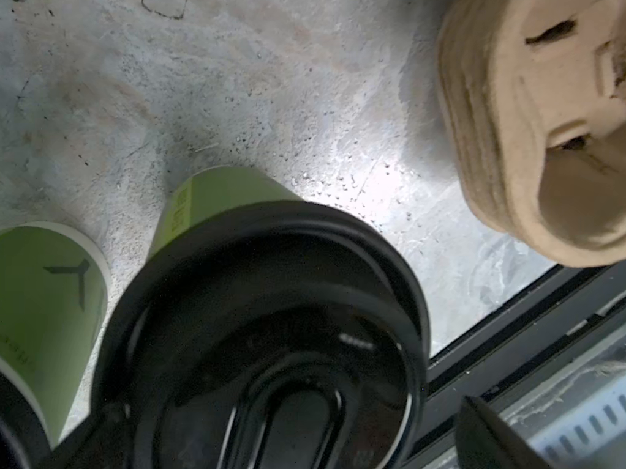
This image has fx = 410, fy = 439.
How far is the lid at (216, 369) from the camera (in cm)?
9.5
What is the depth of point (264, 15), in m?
0.189
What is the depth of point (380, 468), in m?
0.105
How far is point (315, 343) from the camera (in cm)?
8.9
